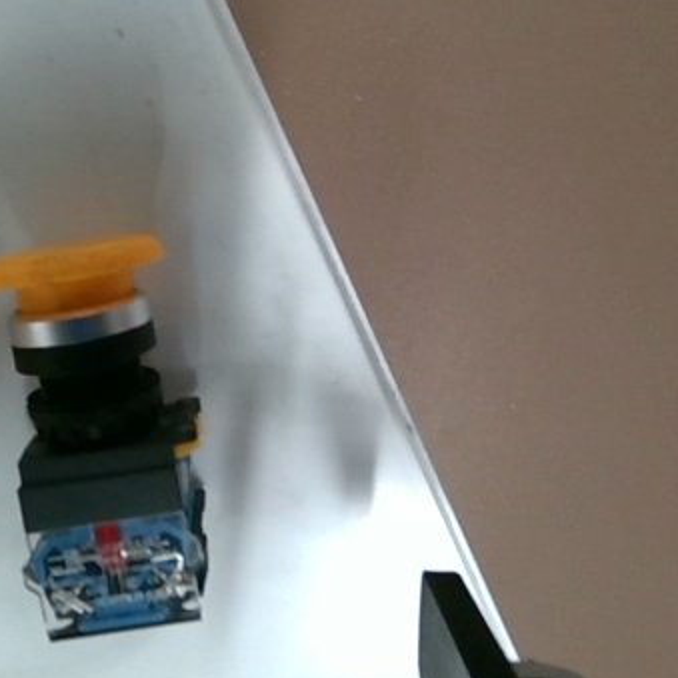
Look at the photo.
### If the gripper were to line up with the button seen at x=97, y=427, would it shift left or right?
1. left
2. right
1. left

